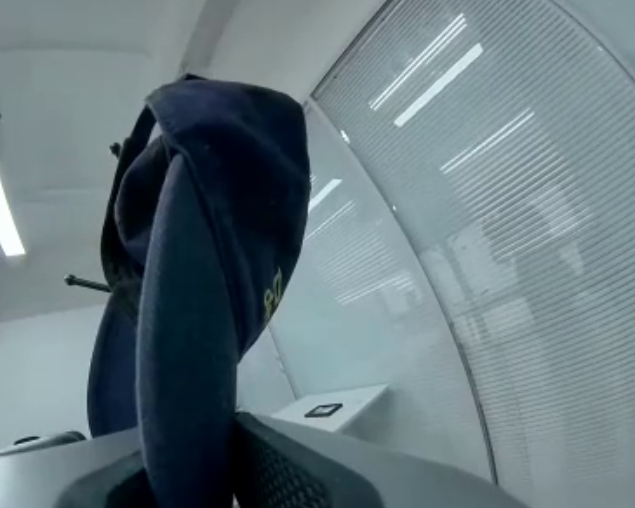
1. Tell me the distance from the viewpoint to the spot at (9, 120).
~0.982 meters
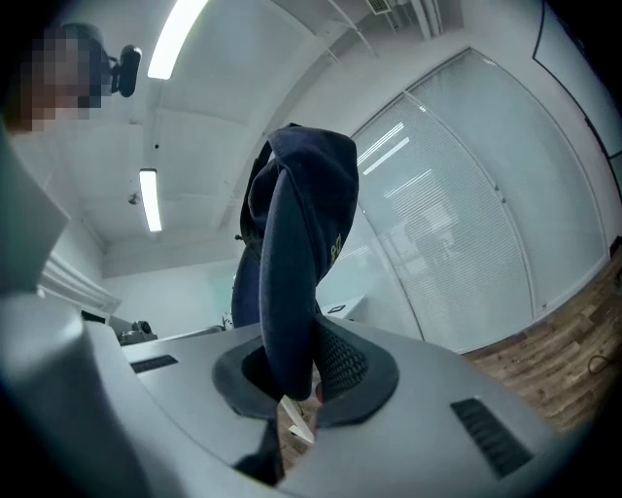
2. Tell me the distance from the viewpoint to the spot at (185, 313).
~2.185 meters
